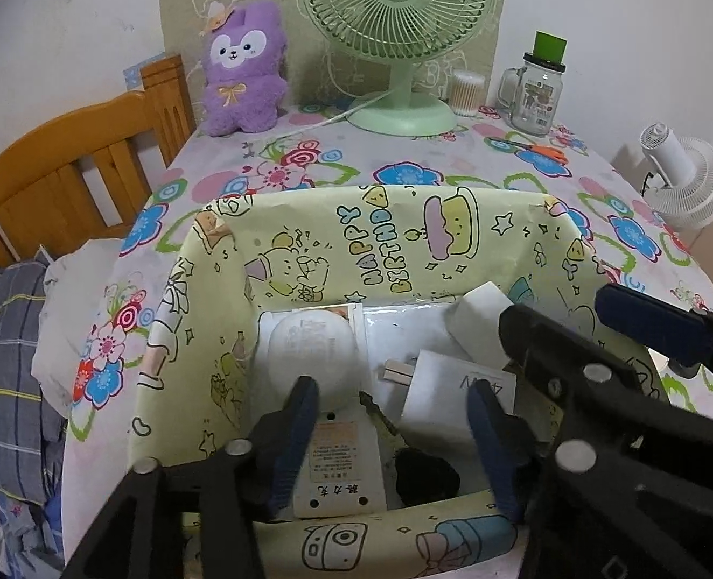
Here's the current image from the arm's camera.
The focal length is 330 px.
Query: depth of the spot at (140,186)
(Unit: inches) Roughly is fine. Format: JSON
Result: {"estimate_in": 21}
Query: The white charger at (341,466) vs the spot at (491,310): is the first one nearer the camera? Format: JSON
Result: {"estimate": true}
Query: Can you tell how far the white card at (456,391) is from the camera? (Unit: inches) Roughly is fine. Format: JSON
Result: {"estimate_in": 6}
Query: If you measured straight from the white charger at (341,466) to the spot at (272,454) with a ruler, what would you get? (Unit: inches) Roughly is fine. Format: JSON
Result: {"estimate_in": 3}
